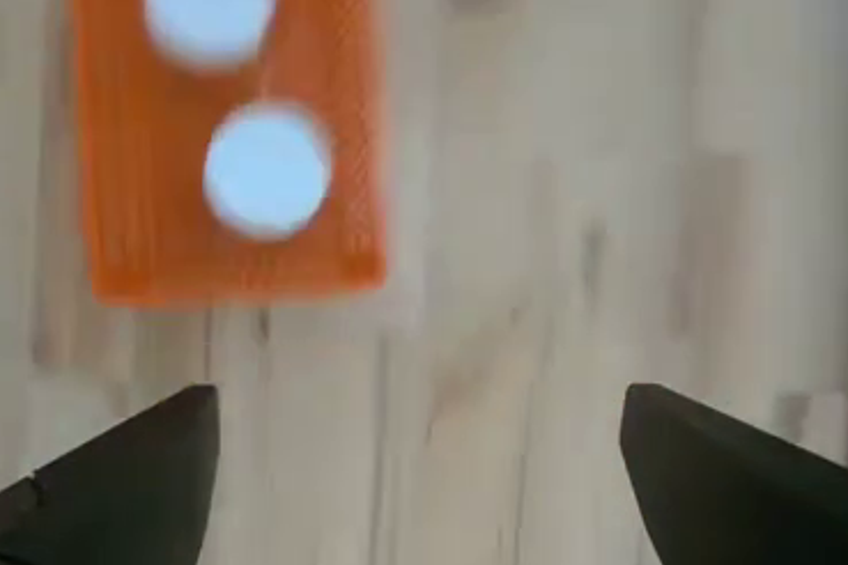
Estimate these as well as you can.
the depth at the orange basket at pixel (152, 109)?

29.2 cm.

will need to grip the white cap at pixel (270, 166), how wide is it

4.4 cm.

